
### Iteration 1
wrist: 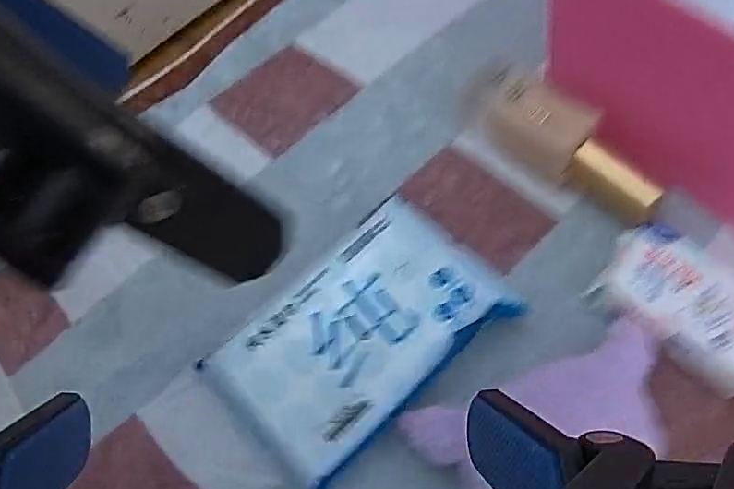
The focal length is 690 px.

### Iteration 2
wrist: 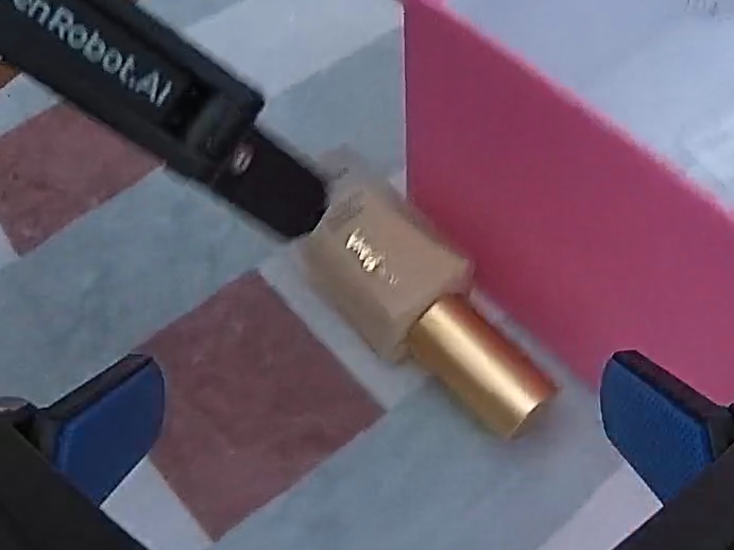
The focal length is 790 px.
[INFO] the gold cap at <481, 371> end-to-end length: 4.7 cm
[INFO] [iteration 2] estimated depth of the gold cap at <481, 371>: 23.0 cm
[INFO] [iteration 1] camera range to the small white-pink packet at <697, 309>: 24.6 cm
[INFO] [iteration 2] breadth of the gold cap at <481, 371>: 2.5 cm
